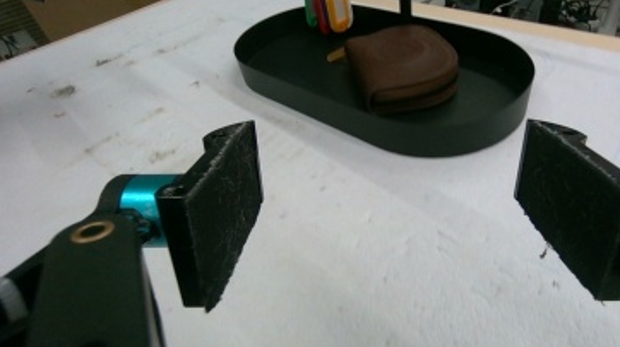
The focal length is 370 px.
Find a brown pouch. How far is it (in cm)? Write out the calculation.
Position in the image: (401, 57)
Endpoints: (358, 81), (456, 54)
Size in the image = √((456 - 358)² + (81 - 54)²) = 102 px
True size ≈ 8.5 cm
Depth = focal length · true size / size in the image = 370 · 8.5 / 102 = 30.8 cm
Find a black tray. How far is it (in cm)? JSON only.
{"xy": [283, 48], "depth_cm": 42.4}
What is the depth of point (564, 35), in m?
0.38
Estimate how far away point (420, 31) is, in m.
0.35
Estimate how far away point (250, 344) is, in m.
0.18
